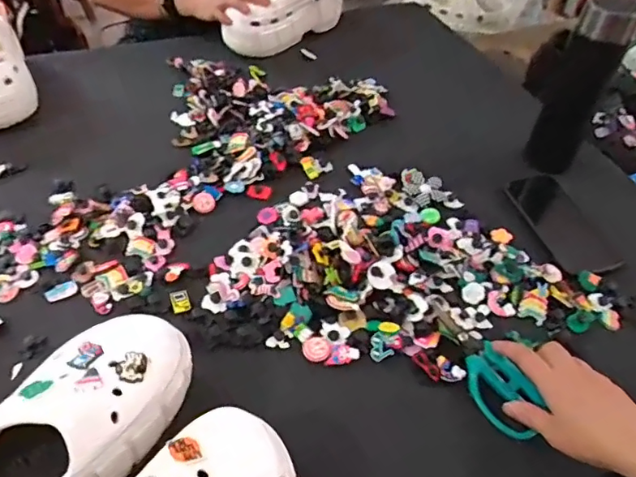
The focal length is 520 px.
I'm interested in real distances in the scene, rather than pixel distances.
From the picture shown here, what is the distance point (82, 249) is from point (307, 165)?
303 millimetres

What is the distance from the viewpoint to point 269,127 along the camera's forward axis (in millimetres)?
736

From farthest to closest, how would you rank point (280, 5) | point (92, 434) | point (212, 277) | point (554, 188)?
point (280, 5), point (554, 188), point (212, 277), point (92, 434)

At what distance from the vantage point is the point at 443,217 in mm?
657

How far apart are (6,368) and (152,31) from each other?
39.66 inches

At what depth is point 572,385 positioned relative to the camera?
0.43 meters

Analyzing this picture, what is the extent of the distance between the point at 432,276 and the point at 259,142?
302 millimetres

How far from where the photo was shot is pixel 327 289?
1.785 ft

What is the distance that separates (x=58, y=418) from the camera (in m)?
0.34

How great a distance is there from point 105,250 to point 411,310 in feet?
1.14

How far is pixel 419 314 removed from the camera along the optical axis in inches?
20.77

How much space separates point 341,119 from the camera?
766mm

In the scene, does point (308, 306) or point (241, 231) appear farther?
point (241, 231)

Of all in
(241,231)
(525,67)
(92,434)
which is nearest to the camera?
(92,434)

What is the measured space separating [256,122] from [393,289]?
0.34 metres

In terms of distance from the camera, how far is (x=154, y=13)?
1.01 meters

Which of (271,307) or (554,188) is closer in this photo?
(271,307)

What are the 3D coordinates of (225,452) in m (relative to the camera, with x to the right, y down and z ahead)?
(-0.064, 0.149, 0.349)

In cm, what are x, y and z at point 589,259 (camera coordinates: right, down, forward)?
(38.1, 3.2, 74.1)

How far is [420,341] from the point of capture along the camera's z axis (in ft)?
1.68

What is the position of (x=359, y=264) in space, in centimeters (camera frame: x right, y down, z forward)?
(4.4, 3.0, 55.3)

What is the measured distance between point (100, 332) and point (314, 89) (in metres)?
0.54

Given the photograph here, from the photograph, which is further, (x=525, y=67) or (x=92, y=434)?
(x=525, y=67)
